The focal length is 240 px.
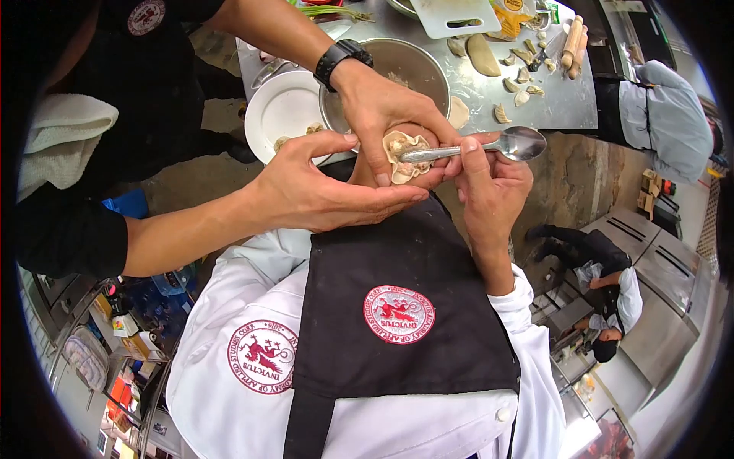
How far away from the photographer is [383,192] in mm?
205

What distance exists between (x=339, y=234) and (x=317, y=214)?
0.052 metres

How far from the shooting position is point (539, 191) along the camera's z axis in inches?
68.69

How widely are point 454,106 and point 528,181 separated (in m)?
0.453

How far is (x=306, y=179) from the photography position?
0.628 feet

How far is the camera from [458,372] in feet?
0.464

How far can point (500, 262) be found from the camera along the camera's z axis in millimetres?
231

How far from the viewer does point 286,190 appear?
0.199 meters

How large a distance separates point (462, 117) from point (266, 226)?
21.94 inches

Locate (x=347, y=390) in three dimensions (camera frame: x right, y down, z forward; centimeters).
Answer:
(-2.0, 10.9, 13.3)

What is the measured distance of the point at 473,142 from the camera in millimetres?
188

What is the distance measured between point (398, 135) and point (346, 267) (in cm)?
13.7

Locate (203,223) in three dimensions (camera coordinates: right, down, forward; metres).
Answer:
(-0.202, -0.008, 0.220)

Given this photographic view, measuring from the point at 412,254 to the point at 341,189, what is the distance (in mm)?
115

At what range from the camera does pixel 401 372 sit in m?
0.144

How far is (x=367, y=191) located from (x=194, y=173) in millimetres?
1470

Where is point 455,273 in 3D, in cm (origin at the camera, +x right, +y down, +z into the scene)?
(9.3, 5.2, 27.0)

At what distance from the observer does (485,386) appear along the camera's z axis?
0.132 meters
